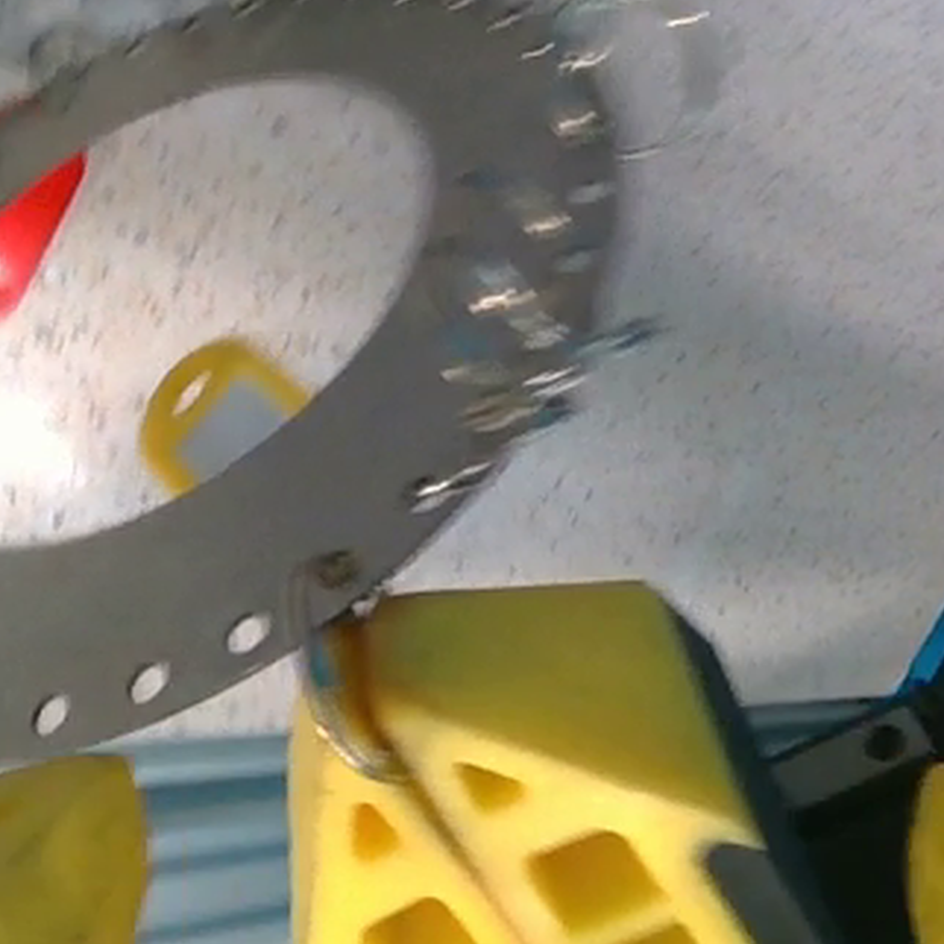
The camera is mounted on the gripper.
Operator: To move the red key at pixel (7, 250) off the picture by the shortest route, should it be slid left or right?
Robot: left
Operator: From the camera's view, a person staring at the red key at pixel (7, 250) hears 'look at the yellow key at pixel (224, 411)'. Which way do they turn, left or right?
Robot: right
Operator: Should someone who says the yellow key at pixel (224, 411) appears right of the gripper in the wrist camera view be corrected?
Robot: yes
